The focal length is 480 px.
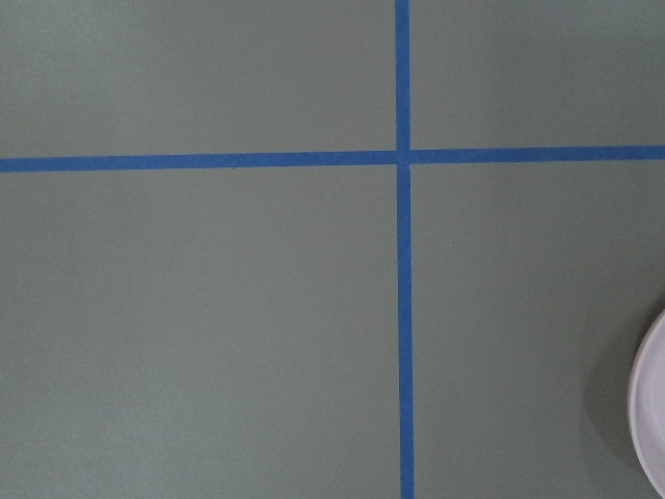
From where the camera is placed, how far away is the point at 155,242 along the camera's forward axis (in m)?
0.356

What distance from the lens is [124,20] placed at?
1.139 feet

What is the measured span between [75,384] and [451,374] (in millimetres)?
282

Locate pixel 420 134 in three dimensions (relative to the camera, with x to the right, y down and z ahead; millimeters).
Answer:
(63, -84, 347)

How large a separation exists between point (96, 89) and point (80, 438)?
0.855ft

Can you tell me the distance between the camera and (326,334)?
35.7cm

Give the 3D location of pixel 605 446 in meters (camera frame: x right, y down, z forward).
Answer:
(0.203, 0.145, 0.357)

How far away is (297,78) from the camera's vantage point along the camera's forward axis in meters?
0.347

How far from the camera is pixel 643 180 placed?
13.61 inches

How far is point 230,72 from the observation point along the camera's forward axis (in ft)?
1.141

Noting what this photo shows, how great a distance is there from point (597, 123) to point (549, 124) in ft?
0.114

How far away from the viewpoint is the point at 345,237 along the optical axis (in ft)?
1.157

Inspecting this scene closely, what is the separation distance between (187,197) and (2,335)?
0.176 m

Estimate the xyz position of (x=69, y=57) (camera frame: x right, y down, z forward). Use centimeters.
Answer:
(-19.1, -14.1, 34.9)

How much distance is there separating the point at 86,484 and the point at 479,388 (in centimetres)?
30.7

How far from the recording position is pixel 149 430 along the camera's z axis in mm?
364

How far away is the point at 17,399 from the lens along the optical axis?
365 mm

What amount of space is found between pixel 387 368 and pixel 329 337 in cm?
4.8
